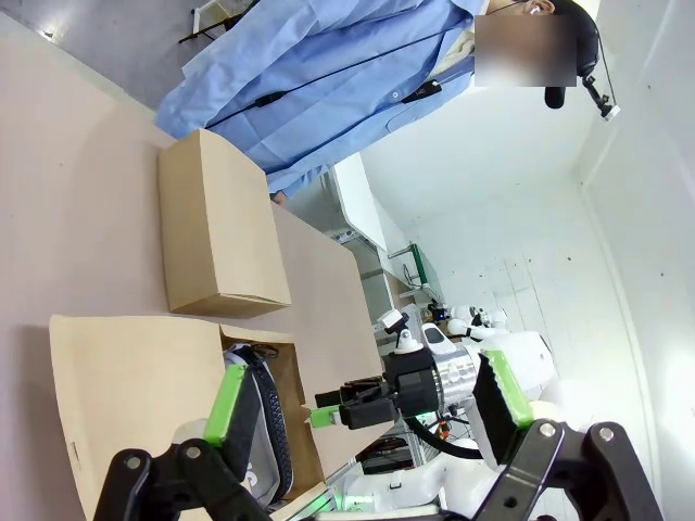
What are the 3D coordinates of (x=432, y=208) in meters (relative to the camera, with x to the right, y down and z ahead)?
(0.792, -0.531, 3.571)

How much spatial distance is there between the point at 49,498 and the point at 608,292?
3670mm

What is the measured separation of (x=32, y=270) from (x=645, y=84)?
113.79 inches

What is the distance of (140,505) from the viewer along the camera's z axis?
75mm

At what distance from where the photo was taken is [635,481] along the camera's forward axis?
64mm

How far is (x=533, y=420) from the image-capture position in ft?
0.307

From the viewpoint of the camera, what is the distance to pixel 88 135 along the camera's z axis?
0.398m

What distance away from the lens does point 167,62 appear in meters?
1.748

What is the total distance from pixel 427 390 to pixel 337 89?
21.41 inches

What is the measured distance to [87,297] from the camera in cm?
35.1

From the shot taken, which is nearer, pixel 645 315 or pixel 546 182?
pixel 645 315

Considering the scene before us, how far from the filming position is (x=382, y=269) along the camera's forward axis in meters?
2.170

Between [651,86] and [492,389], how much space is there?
2.711 metres

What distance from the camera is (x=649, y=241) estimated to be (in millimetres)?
2279

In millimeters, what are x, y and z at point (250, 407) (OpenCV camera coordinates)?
(-32, 46, 121)

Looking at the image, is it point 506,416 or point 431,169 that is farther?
point 431,169
